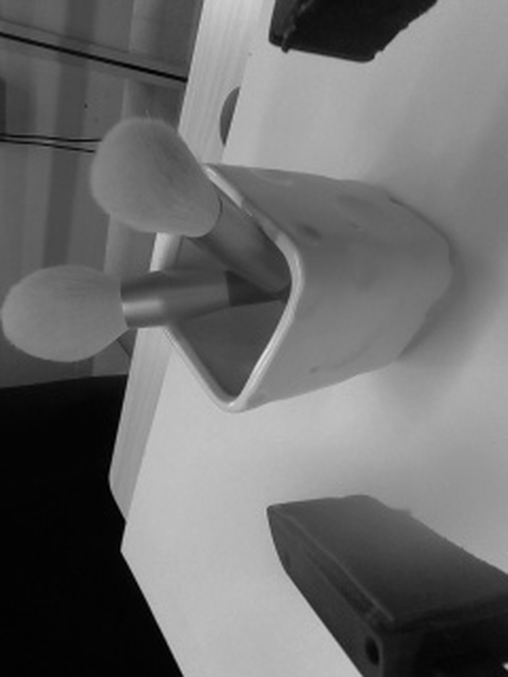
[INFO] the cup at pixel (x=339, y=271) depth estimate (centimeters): 16
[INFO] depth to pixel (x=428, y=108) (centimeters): 21
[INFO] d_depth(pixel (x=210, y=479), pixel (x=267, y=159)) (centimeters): 11
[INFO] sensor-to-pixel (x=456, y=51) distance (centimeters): 20
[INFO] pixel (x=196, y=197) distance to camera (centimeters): 12
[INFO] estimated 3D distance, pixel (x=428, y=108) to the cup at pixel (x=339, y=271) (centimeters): 12
